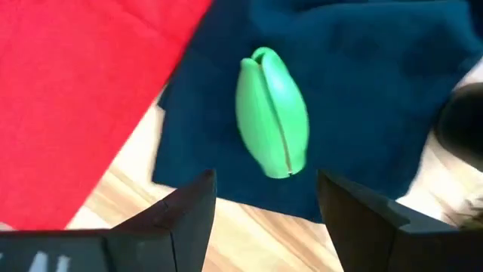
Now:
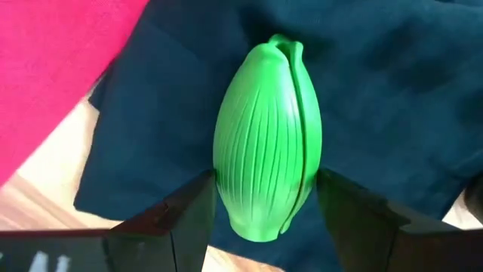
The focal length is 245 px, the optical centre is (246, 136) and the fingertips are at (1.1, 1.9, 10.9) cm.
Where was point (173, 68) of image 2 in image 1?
[209, 75]
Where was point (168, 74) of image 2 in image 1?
[206, 79]
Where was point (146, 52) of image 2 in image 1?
[192, 67]
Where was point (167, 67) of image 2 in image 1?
[205, 75]
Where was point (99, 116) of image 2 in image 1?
[165, 114]
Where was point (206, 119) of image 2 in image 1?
[233, 104]
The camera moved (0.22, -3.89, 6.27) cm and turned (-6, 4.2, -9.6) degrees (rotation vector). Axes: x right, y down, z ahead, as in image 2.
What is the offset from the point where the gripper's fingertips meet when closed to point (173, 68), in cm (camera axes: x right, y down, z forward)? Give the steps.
In image 1: (209, 75)
Lens distortion: small
Corrected for the turn = (209, 75) rotated by (6, -4.2, 9.6) degrees = (202, 39)
Disparity in x = 202 - 173 = 29 px
Pixels from centre = 202 - 246 = -44 px
Depth = (focal length * move right - pixels from centre * move ahead) / disparity = (245 * 0.22 - (-44) * 6.27) / 29 = (53.9 - (-275.88)) / 29 = 329.78 / 29 = 11.4 cm
Right of the camera = (x - centre x) * depth / focal length = (173 - 246) * 11.4 / 245 = -3.4 cm
Down from the camera = (y - centre y) * depth / focal length = (68 - 136) * 11.4 / 245 = -3.2 cm
From the fingertips = (right, down, depth) - fingertips = (-3.4, -3.2, 11.4) - (1.1, 1.9, 10.9) = (-4.5, -5.1, 0.5) cm
Between the fingers? no
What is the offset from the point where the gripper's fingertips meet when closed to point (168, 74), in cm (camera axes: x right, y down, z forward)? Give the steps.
In image 1: (206, 79)
Lens distortion: small
Corrected for the turn = (206, 79) rotated by (6, -4.2, 9.6) degrees = (199, 43)
Disparity in x = 199 - 168 = 31 px
Pixels from centre = 199 - 246 = -47 px
Depth = (focal length * move right - pixels from centre * move ahead) / disparity = (245 * 0.22 - (-47) * 6.27) / 31 = (53.9 - (-294.69)) / 31 = 348.59 / 31 = 11.2 cm
Right of the camera = (x - centre x) * depth / focal length = (168 - 246) * 11.2 / 245 = -3.6 cm
Down from the camera = (y - centre y) * depth / focal length = (74 - 136) * 11.2 / 245 = -2.8 cm
From the fingertips = (right, down, depth) - fingertips = (-3.6, -2.8, 11.2) - (1.1, 1.9, 10.9) = (-4.7, -4.7, 0.3) cm
Between the fingers? no
